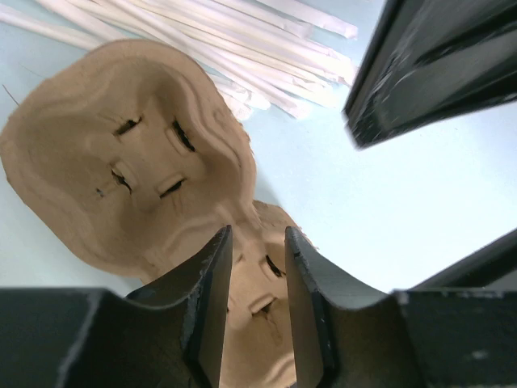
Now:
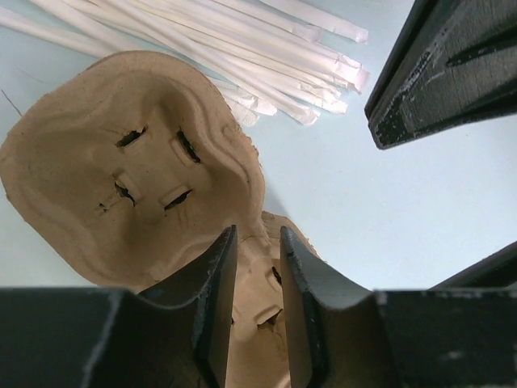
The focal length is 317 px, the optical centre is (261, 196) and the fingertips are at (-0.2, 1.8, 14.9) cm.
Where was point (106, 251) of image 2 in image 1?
[102, 235]
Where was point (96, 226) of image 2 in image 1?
[93, 211]
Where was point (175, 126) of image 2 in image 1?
[170, 116]
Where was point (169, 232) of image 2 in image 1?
[164, 218]
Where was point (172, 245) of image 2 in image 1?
[167, 229]
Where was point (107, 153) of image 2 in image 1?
[105, 142]
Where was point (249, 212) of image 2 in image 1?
[241, 196]
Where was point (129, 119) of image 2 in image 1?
[126, 107]
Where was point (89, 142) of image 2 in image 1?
[86, 129]
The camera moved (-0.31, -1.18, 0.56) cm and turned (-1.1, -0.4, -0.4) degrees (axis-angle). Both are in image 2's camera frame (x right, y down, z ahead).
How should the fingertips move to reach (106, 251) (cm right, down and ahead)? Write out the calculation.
In image 1: (102, 235)
Lens distortion: small
Without the rotation = (102, 235) rotated by (1.1, 0.4, 0.4) degrees = (105, 228)
Parallax in y = 228 - 251 = -23 px
Pixels from centre = 228 - 196 = 32 px
Depth = (focal length * move down - pixels from centre * move ahead) / parallax = (317 * (-1.18) - 32 * 0.56) / (-23) = (-374.06 - 17.92) / (-23) = -391.98 / (-23) = 17.0 cm
Right of the camera = (x - centre x) * depth / focal length = (106 - 261) * 17.0 / 317 = -8.3 cm
Down from the camera = (y - centre y) * depth / focal length = (251 - 196) * 17.0 / 317 = 2.9 cm
Offset = (right, down, depth) - fingertips = (-8.3, 2.9, 17.0) - (-0.2, 1.8, 14.9) = (-8.1, 1.1, 2.1) cm
Between the fingers? no
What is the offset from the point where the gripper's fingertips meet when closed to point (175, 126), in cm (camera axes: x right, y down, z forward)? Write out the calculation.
In image 1: (170, 116)
Lens distortion: small
Without the rotation = (170, 116) rotated by (1.1, 0.4, 0.4) degrees = (173, 109)
Parallax in y = 109 - 126 = -17 px
Pixels from centre = 109 - 196 = -87 px
Depth = (focal length * move down - pixels from centre * move ahead) / parallax = (317 * (-1.18) - (-87) * 0.56) / (-17) = (-374.06 - (-48.72)) / (-17) = -325.34 / (-17) = 19.1 cm
Right of the camera = (x - centre x) * depth / focal length = (175 - 261) * 19.1 / 317 = -5.2 cm
Down from the camera = (y - centre y) * depth / focal length = (126 - 196) * 19.1 / 317 = -4.2 cm
Offset = (right, down, depth) - fingertips = (-5.2, -4.2, 19.1) - (-0.2, 1.8, 14.9) = (-5.0, -6.0, 4.2) cm
Between the fingers? no
